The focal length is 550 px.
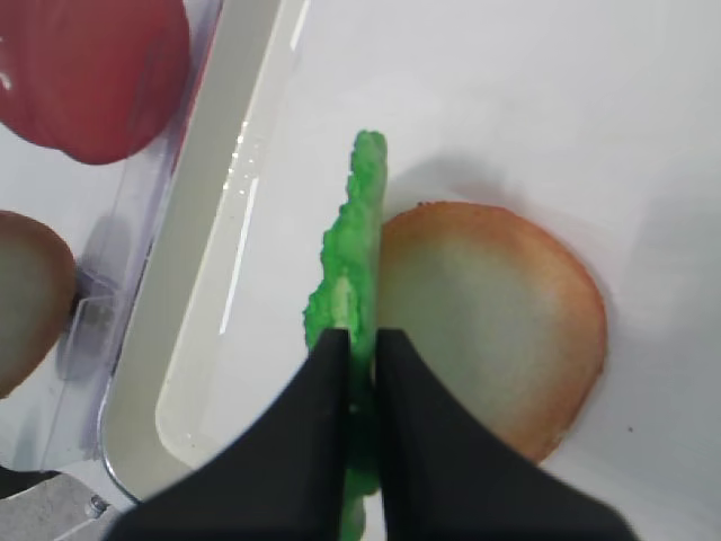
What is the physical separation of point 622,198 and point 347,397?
5.20 inches

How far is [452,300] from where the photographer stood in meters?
0.192

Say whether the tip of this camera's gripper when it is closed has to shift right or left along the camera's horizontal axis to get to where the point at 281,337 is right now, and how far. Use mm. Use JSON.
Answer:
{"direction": "left", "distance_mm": 36}

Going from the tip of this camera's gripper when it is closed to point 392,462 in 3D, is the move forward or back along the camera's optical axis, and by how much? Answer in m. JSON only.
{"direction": "back", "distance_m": 0.035}

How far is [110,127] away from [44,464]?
0.197 meters

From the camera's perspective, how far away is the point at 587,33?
0.194m

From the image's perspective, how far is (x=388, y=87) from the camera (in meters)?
0.223

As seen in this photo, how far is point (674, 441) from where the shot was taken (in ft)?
0.600

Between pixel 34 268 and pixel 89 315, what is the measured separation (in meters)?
0.037

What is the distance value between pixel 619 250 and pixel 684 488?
81mm

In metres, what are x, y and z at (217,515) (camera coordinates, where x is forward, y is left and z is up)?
(0.055, 0.015, -0.026)

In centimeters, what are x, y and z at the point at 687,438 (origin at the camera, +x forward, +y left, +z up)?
(18.1, -10.6, -6.1)

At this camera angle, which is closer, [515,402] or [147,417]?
[515,402]

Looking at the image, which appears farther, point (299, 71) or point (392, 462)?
point (299, 71)

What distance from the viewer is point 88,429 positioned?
28.3 centimetres

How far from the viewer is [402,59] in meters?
0.221

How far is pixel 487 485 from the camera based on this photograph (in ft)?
0.206

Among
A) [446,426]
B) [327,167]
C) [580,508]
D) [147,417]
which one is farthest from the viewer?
[147,417]

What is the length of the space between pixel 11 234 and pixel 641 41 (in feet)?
0.839

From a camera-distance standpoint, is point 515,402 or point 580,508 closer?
point 580,508

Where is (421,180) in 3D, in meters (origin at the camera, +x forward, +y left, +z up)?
(0.218, -0.023, 0.029)

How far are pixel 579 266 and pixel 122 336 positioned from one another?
0.190 m

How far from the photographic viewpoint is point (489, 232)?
0.621ft

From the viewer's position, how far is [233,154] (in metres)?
0.251

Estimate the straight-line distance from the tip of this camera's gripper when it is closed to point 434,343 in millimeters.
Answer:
76

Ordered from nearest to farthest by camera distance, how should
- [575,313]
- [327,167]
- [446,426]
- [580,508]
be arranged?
[580,508], [446,426], [575,313], [327,167]

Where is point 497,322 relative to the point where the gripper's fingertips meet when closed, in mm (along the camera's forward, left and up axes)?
(64, -46, 2)
